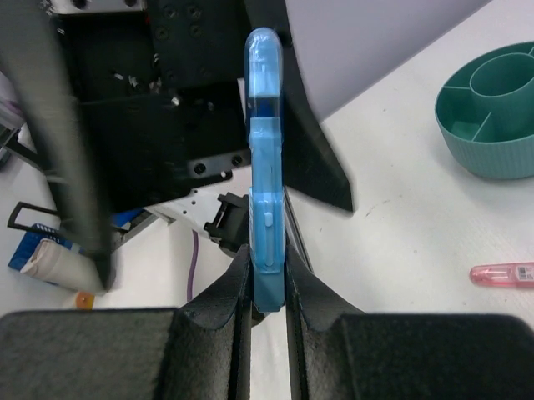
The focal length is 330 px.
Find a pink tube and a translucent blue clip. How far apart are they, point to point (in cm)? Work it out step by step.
Pink tube: pixel (505, 276), depth ≈ 35.3 cm
Translucent blue clip: pixel (265, 159), depth ≈ 10.8 cm
Offset in the image plane ≈ 27.1 cm
Depth offset = 35.3 − 10.8 = 24.5 cm
Distance = √(offset in the image plane² + depth offset²) = √(27.1² + 24.5²) = 36.5 cm
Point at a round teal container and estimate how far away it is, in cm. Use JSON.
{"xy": [492, 117], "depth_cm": 36.5}
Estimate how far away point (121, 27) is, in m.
0.145
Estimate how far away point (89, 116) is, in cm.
13.8
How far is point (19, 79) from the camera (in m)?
0.102
